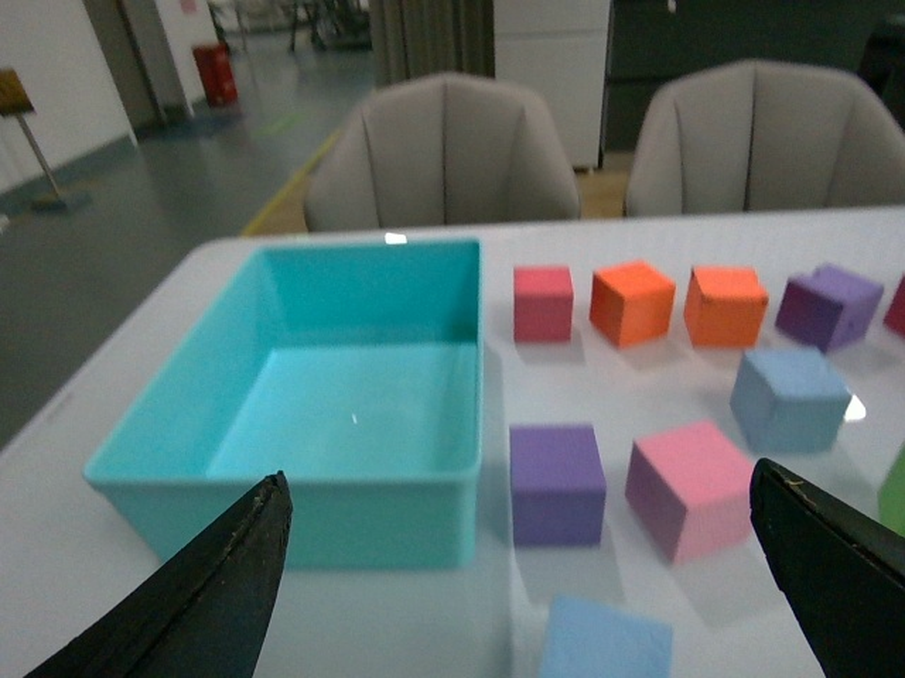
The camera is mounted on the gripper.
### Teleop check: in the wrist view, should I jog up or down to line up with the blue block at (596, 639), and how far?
Down 19.0 cm

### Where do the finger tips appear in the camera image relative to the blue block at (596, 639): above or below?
Above

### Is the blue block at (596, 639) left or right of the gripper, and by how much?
Right 6.1 cm

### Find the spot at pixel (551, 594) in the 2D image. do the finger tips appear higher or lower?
Higher

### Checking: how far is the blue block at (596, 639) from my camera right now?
~27.2 cm

